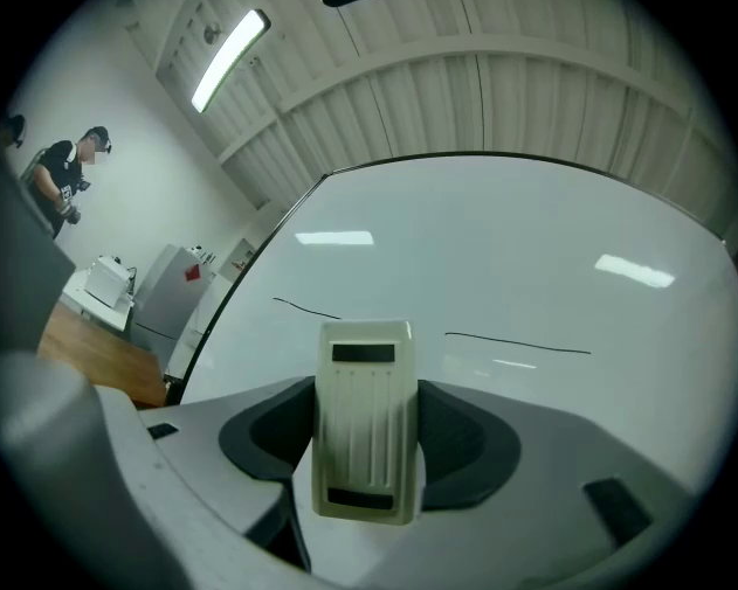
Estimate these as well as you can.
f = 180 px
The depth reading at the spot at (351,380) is 9 centimetres.
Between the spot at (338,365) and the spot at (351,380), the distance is 1 centimetre.
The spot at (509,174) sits 14 centimetres from the camera.
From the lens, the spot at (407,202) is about 16 centimetres away.
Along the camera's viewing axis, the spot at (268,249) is 26 centimetres out.
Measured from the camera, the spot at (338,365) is 9 centimetres away.
